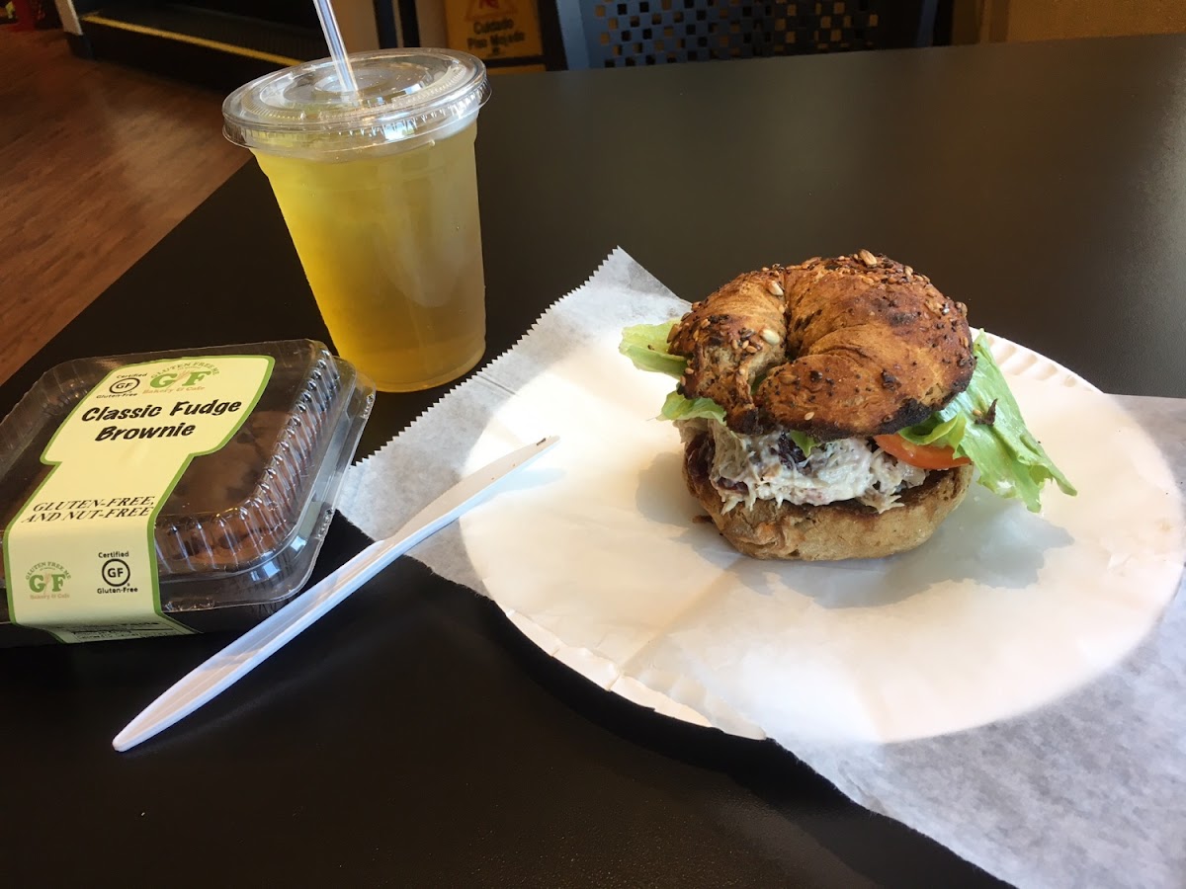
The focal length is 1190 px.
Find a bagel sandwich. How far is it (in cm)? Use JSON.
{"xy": [837, 410], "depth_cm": 36.9}
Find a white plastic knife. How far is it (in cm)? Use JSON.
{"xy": [318, 603], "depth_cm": 38.0}
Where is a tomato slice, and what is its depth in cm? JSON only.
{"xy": [919, 452], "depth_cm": 38.8}
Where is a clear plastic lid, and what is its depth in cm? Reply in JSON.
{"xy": [366, 113], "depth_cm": 42.7}
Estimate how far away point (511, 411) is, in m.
0.462
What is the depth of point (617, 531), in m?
0.414
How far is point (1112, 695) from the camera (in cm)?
33.2
